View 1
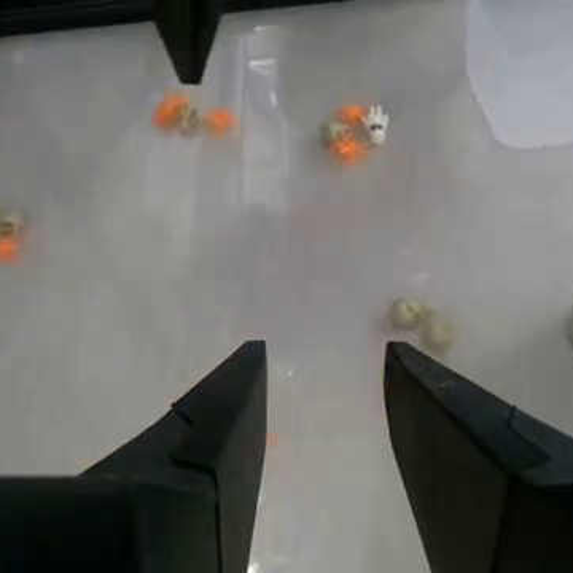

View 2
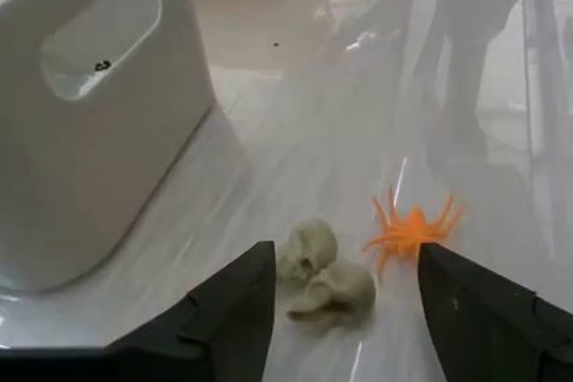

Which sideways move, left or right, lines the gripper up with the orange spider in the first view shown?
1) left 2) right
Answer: 1
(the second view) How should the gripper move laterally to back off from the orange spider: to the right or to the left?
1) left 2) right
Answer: 1
